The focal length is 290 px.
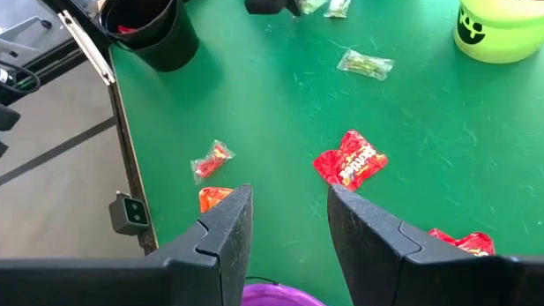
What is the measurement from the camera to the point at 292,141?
43.3 centimetres

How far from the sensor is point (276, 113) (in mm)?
460

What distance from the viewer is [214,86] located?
0.51 meters

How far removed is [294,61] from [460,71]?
0.816 ft

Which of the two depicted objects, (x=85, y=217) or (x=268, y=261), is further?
(x=85, y=217)

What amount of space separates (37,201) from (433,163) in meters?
2.05

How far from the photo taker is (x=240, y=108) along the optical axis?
1.577ft

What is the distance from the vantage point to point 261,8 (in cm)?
43.0

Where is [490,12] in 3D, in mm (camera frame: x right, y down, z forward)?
(254, -163, 332)

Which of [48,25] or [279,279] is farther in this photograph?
[48,25]

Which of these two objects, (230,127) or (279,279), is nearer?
(279,279)

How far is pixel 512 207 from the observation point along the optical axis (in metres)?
0.33

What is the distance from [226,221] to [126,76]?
612 millimetres

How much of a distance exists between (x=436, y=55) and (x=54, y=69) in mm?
773

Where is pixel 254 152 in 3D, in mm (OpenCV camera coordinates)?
(-27, -1, 442)

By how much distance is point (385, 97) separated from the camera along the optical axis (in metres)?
0.42

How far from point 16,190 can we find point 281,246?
6.822ft

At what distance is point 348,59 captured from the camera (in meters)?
0.47

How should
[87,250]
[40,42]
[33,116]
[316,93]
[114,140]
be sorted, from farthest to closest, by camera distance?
[40,42] > [33,116] > [114,140] > [87,250] > [316,93]

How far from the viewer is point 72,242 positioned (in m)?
1.46

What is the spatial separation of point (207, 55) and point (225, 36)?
0.05 m

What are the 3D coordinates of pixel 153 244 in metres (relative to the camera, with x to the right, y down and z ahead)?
(-0.175, 0.136, 0.422)

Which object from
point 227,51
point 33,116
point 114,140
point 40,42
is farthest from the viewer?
point 40,42
